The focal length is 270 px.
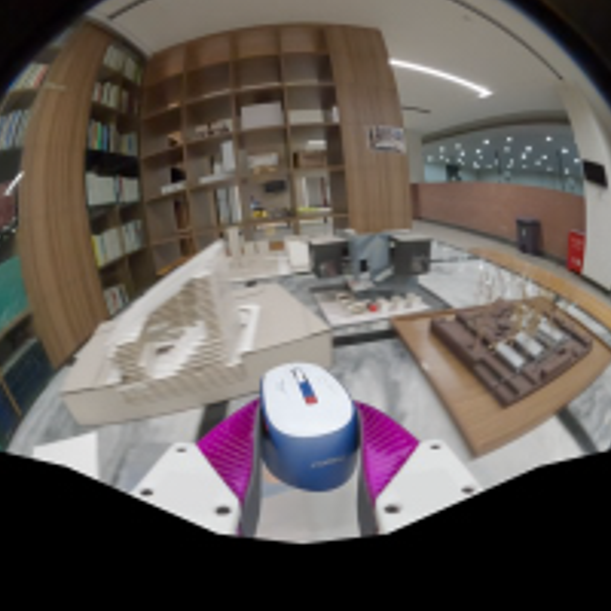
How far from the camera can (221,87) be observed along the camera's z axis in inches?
89.44

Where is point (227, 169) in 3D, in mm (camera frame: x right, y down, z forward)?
(-780, -1363, 2357)

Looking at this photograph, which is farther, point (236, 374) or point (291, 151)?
point (291, 151)

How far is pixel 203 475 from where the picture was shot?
79 millimetres

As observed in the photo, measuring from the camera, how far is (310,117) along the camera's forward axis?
494.3cm

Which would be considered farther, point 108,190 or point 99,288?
point 108,190

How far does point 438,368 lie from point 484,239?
5.034 m

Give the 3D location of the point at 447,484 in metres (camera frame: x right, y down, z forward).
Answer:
(0.050, 0.063, 0.067)

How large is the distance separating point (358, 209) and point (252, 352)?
2.492m

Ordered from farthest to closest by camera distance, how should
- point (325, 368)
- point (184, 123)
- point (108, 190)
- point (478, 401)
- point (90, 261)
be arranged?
1. point (184, 123)
2. point (108, 190)
3. point (90, 261)
4. point (325, 368)
5. point (478, 401)

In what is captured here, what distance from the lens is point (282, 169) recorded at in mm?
2603

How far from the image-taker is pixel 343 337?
611 mm

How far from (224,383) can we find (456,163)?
28.640 feet

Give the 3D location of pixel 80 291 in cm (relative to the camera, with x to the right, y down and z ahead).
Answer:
(-153.1, -8.7, 132.6)

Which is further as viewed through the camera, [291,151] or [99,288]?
[291,151]

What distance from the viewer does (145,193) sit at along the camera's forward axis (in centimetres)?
236.3

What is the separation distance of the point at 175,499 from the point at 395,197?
2973 mm

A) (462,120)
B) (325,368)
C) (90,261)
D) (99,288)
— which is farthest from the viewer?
(462,120)

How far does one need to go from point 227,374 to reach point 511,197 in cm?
544.2

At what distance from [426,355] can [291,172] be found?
264.3 centimetres

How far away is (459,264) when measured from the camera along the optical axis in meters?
1.134

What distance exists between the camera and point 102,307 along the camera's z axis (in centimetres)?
156.8

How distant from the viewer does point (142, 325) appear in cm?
40.4
